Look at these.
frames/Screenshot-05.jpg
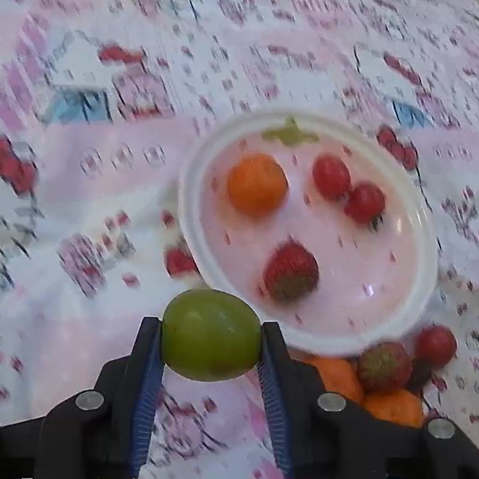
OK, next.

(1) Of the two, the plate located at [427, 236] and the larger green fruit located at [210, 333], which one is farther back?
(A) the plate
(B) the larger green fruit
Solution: (A) the plate
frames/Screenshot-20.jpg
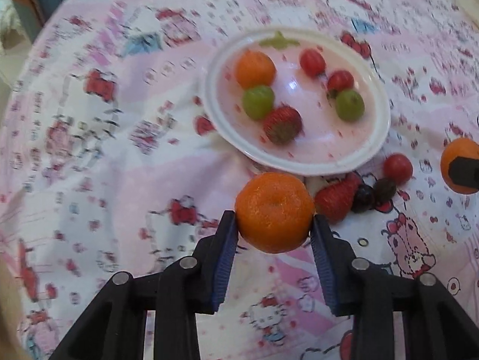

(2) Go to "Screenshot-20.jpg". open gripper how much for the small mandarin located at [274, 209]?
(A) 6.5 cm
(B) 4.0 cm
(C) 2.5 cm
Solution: (B) 4.0 cm
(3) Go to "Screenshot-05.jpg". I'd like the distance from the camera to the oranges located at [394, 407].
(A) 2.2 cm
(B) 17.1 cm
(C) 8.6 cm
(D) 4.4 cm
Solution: (B) 17.1 cm
